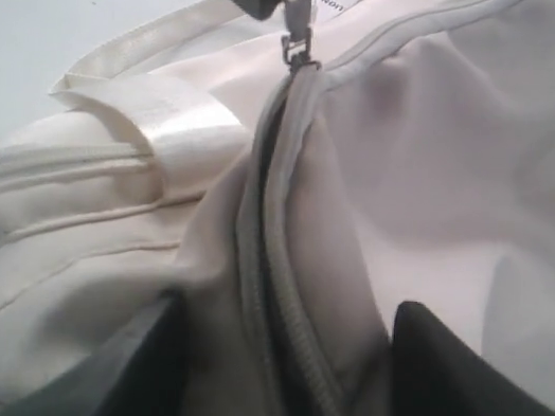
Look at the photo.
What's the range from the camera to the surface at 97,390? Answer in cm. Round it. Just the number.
8
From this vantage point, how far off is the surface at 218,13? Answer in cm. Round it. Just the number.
34
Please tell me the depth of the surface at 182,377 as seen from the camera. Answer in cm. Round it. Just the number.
11
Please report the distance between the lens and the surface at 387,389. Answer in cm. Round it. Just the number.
12
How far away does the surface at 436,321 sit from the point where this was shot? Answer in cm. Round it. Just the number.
11
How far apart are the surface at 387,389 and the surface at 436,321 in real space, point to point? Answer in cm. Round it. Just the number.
2
